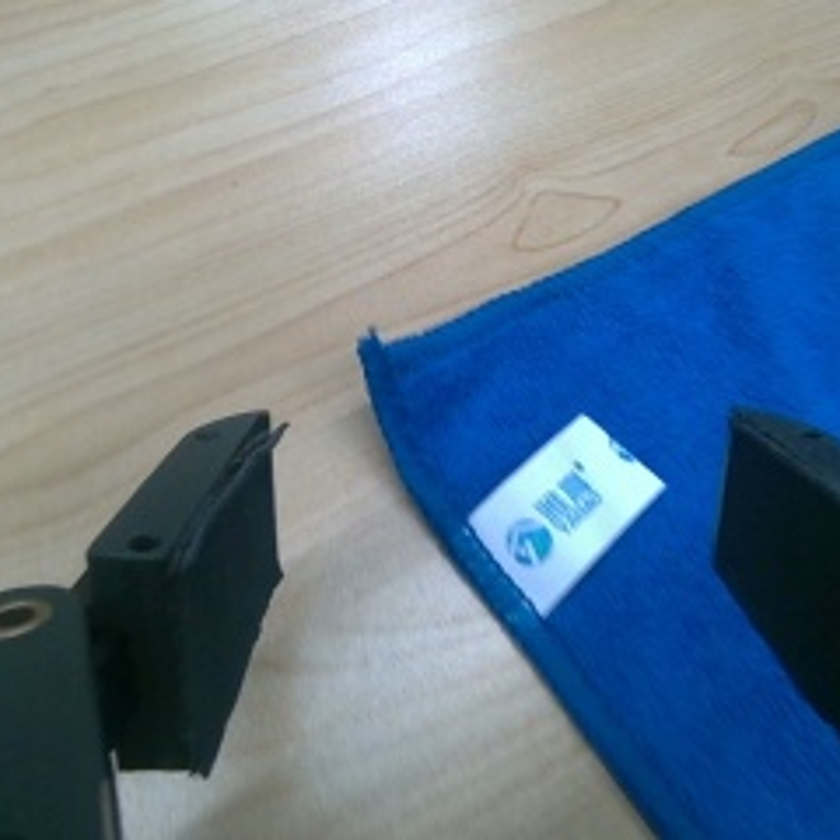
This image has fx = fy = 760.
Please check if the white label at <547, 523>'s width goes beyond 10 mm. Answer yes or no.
yes
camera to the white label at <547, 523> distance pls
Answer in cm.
13.9
